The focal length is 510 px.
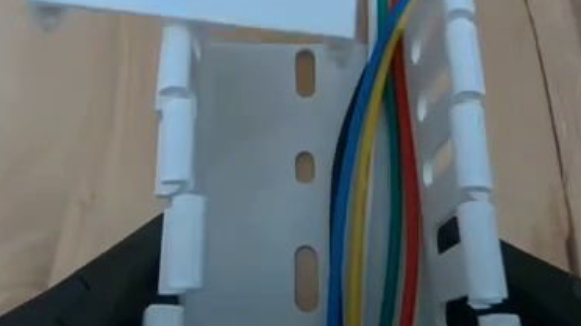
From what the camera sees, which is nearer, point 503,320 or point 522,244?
point 503,320

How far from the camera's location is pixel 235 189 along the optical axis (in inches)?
4.16

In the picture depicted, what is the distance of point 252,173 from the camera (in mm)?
107

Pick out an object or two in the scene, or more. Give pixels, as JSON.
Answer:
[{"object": "cables", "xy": [394, 180]}]

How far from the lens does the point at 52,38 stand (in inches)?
4.69

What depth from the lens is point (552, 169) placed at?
4.48 inches

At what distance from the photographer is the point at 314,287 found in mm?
101

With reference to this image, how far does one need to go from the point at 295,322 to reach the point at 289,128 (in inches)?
1.58

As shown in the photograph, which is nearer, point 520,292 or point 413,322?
point 520,292

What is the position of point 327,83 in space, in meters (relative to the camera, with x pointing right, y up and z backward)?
(0.008, 0.018, -0.114)

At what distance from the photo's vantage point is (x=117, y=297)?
66 mm

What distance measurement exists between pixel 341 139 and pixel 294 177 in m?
0.013

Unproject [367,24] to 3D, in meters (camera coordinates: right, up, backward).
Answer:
(0.018, 0.033, -0.119)

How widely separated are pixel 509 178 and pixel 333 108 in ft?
0.136

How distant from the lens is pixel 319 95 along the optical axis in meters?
0.113

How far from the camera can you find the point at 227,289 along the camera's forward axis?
0.099 m

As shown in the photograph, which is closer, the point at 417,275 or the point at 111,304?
the point at 111,304
